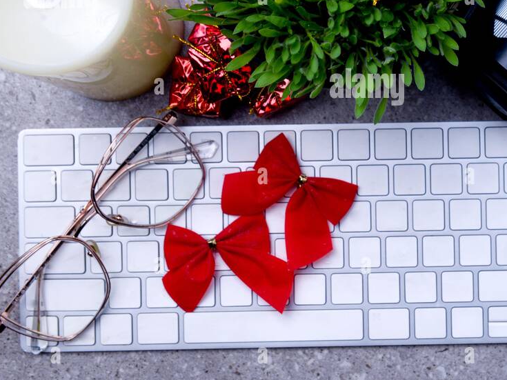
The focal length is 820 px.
Query: What's the camera depth reading for the eyeglasses? Roughly is fine.
Result: That's 42 cm.
Query: Estimate the distance from the camera to the point at (301, 327). Roughly is fine.
Result: Estimated at 42 cm.
Query: Can you tell how far the white computer keyboard is from the camera? Roughly is fine.
Result: It's roughly 42 cm from the lens.
Query: Determine whether the spacebar key located at (274, 325) is positioned at a distance of less than 18 cm from the camera. Reply YES or NO.
Result: NO.
Query: Find the distance between the point at (492, 224) and the white computer keyboard located at (381, 265). Roughly is fine.
Result: Best guess: 6 cm.
